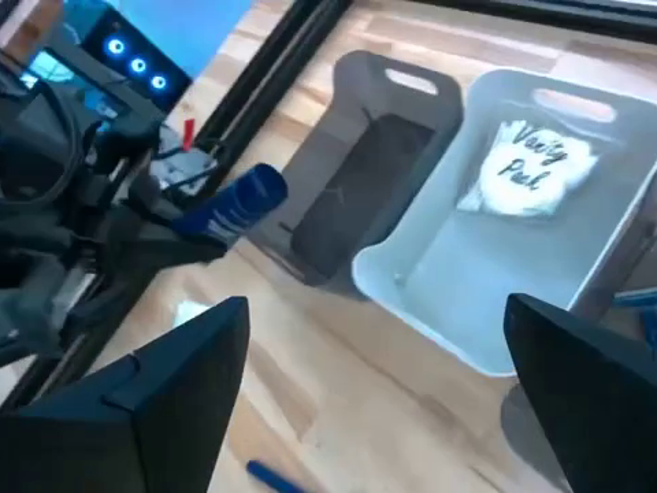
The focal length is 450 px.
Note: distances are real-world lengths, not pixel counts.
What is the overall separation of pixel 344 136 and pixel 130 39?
198.1cm

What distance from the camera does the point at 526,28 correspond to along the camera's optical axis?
416 mm

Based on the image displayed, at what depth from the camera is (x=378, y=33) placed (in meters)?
0.512

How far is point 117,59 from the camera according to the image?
204.0cm

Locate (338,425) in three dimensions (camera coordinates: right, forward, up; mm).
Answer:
(9, 368, -147)

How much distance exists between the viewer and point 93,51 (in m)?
1.973

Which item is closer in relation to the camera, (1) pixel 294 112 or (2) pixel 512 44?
(2) pixel 512 44

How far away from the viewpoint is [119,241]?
0.283 meters

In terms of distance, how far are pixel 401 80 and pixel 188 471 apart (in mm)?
377

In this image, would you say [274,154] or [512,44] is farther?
[274,154]

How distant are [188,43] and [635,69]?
90.61 inches

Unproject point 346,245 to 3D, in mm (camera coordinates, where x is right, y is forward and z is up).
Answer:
(18, 426, 1)

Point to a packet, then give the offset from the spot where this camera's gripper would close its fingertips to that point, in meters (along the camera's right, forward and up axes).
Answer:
(519, 170), offset (0.129, 0.221, 0.075)

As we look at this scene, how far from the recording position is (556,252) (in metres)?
0.329

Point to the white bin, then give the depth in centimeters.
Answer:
(553, 260), 32.7 centimeters

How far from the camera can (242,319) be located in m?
0.103

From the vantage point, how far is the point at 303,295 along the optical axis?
1.419ft

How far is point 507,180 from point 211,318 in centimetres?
29.8
